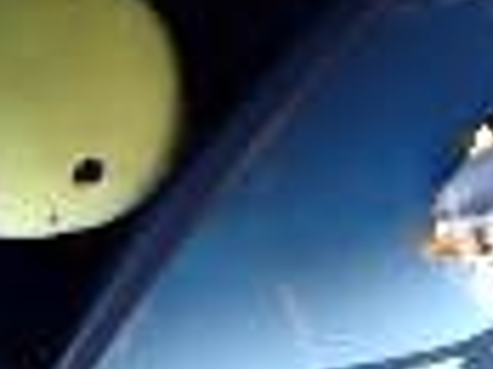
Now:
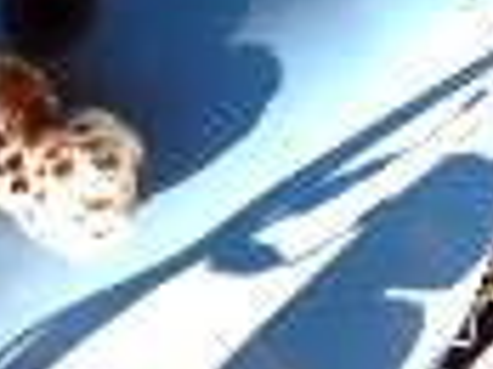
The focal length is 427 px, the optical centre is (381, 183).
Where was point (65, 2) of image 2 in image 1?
out of view
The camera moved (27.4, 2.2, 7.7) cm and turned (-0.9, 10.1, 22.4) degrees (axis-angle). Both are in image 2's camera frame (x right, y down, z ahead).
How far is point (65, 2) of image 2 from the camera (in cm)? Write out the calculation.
Same point in image 1: out of view, so can't triangulate
Depth by eye ~ 25.0 cm
